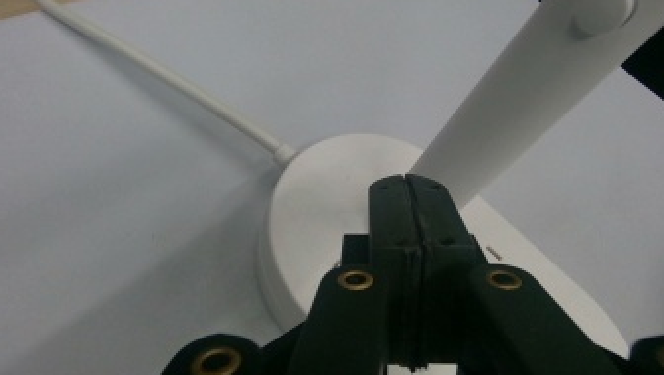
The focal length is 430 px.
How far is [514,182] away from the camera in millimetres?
249

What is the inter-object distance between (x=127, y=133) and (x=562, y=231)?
0.767ft

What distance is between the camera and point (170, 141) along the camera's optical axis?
19.8cm

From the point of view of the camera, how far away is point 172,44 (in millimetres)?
229

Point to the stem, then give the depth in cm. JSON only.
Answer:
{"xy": [540, 75], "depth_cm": 9.2}

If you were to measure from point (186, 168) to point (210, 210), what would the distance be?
0.02m

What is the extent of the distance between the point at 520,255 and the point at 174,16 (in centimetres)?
21.6

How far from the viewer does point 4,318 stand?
147mm

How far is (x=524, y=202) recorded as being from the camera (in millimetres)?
244

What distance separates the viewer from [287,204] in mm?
163

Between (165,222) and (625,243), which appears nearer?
(165,222)

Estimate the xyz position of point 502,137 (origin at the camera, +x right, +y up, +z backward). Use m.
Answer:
(0.044, 0.013, -0.107)

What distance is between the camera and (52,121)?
18.7 centimetres

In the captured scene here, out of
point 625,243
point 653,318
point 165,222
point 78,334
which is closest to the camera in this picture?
point 78,334

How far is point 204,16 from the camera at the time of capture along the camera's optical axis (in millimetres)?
245

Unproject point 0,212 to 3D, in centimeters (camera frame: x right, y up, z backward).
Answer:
(-11.9, -0.9, -16.3)

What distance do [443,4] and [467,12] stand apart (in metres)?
0.02

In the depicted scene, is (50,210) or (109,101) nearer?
(50,210)
